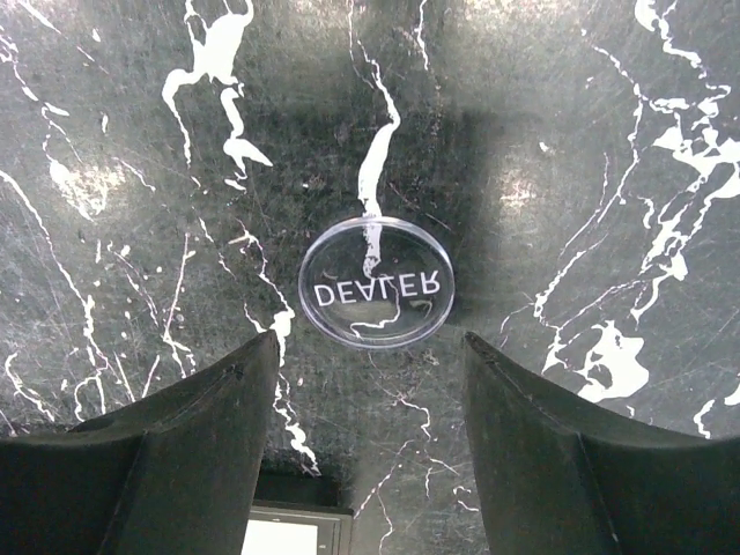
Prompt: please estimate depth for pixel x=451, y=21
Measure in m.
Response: About 0.107 m

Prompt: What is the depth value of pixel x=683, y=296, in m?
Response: About 0.147 m

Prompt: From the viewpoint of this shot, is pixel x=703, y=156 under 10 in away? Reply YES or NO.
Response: YES

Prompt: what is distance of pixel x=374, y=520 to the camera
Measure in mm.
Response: About 233 mm

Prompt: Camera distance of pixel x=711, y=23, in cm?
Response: About 10.5 cm

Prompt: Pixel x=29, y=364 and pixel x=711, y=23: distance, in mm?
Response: About 247 mm

